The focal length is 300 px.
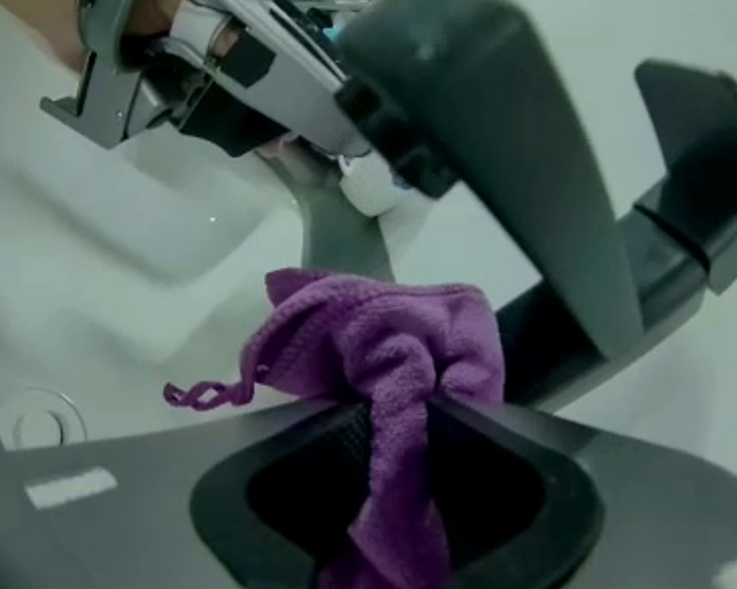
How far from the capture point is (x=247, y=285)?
239 millimetres

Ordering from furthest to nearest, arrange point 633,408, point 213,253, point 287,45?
1. point 213,253
2. point 633,408
3. point 287,45

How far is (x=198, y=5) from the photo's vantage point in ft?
0.260

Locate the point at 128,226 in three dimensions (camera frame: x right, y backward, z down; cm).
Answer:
(-20.9, -22.8, -5.0)

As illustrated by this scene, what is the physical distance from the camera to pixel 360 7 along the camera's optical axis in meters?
0.773

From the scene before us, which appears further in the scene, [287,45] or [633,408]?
[633,408]

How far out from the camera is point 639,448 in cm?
4.9

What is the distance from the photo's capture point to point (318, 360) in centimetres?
10.9

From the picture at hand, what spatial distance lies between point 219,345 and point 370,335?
6.57 inches

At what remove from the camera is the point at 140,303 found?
0.218 metres

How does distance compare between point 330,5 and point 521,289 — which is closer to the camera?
point 521,289

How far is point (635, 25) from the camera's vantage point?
169 millimetres

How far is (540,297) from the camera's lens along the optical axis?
0.103 m

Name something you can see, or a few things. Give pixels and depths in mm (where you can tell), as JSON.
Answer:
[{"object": "purple cloth", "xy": [378, 410], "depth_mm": 103}, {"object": "faucet", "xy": [693, 206]}]

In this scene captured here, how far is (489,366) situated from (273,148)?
0.164m

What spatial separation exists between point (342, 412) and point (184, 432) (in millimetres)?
44

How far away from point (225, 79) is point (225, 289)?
169 millimetres

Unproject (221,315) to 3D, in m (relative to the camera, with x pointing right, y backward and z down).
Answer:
(-0.114, -0.230, 0.019)
